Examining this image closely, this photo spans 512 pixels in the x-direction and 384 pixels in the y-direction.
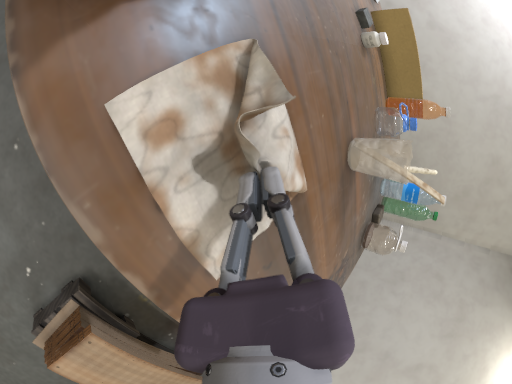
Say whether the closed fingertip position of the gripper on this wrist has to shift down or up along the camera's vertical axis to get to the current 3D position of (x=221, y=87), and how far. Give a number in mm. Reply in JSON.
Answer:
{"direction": "up", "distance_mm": 74}

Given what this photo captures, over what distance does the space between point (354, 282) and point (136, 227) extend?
2.38 m

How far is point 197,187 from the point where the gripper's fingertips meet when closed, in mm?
43

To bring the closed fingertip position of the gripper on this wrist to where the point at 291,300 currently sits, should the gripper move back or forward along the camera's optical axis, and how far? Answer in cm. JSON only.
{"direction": "back", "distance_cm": 7.9}

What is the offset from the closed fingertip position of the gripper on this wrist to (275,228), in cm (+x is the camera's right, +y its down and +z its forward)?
(1.6, 3.8, 7.5)

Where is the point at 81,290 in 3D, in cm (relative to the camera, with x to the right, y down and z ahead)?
(-71.1, 40.1, 53.3)

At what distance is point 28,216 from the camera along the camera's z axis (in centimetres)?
42.8

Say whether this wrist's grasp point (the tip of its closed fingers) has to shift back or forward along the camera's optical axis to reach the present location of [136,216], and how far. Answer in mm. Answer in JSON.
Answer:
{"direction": "back", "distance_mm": 21}

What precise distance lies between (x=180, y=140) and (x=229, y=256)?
3.05 inches

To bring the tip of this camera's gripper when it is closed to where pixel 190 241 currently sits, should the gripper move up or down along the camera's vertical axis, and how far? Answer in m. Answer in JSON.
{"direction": "down", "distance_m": 0.036}

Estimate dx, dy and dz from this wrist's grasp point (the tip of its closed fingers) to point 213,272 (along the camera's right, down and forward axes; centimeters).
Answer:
(-3.9, 6.7, 2.6)

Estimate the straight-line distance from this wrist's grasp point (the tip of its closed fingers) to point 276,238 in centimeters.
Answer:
9.6

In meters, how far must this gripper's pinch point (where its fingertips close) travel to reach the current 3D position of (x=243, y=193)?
0.01

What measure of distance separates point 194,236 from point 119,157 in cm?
7.5

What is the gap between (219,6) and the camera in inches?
4.21

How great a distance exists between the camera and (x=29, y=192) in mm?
426

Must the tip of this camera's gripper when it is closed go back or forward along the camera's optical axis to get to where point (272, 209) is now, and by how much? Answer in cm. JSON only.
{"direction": "back", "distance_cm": 2.8}

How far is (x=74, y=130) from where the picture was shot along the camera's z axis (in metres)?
0.07

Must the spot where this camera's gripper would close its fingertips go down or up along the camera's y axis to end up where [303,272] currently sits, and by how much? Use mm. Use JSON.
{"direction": "down", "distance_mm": 30}

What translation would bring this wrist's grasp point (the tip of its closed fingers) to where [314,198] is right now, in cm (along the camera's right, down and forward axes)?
(7.1, 0.8, 12.0)
